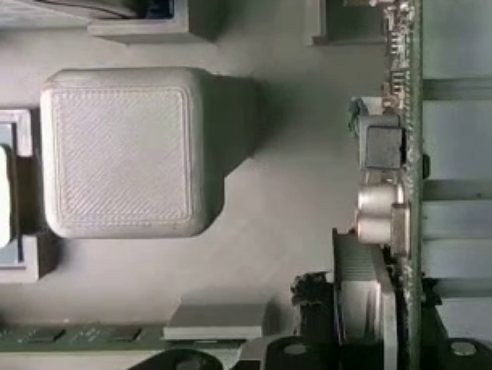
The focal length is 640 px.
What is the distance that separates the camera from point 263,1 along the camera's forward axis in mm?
237

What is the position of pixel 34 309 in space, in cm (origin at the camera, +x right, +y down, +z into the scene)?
(-8.2, 4.8, 26.7)

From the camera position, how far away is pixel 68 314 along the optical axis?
26.6 cm

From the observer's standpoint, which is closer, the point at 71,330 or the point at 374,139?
the point at 374,139

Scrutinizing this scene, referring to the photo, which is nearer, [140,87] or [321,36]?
[140,87]

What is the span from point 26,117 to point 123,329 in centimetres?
8.7

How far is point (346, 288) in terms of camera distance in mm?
129

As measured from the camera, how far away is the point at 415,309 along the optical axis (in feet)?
0.385

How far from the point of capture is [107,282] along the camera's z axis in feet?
0.861

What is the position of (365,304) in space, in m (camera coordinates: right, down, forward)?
(0.024, 0.024, 0.127)

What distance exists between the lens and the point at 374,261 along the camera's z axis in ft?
0.439

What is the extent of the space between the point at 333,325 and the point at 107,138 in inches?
2.18

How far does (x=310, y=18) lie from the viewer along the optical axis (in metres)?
0.201

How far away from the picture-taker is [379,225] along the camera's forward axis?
13.5 centimetres

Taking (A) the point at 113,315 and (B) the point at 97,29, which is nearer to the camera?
(B) the point at 97,29

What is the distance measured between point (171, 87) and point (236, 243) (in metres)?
0.153
